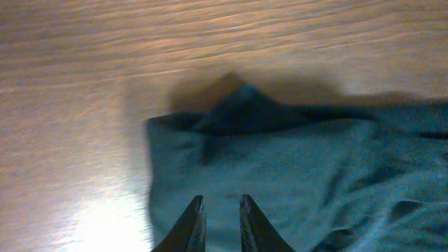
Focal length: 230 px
The off-center distance of the garment at column 339, row 167 from the gripper centerline is three inches to the right.
